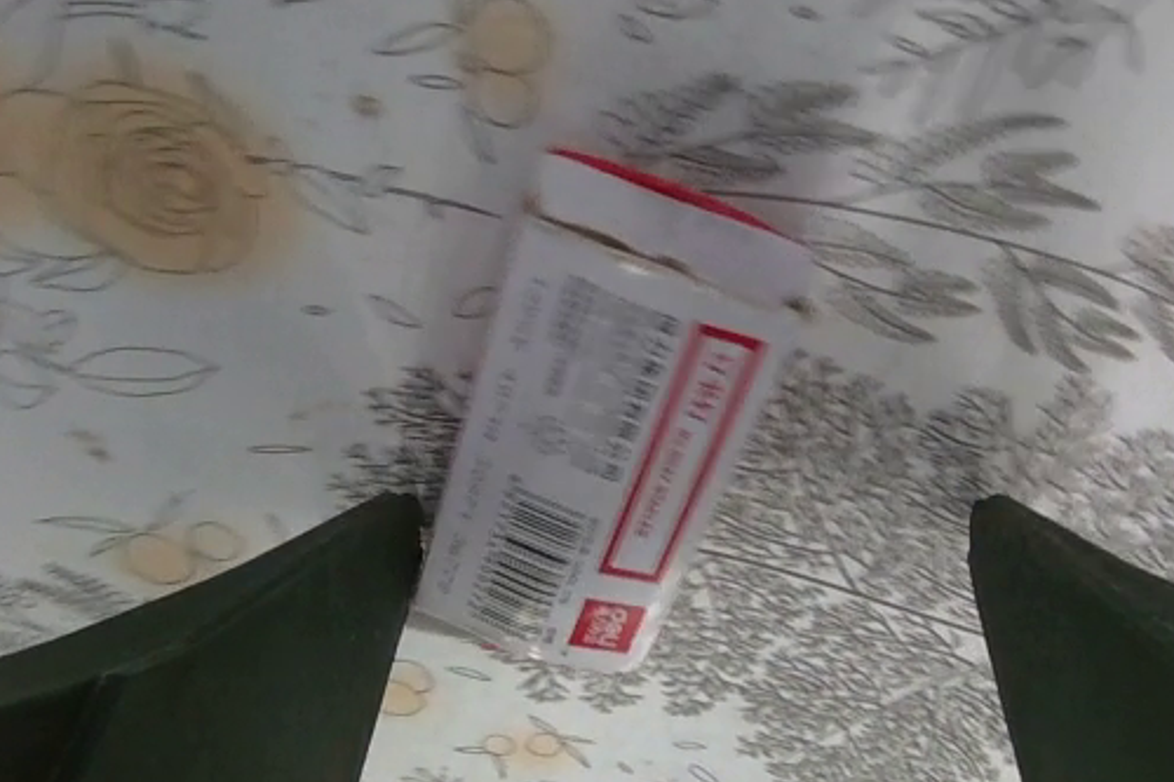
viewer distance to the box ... 122 mm.
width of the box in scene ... 40 mm.
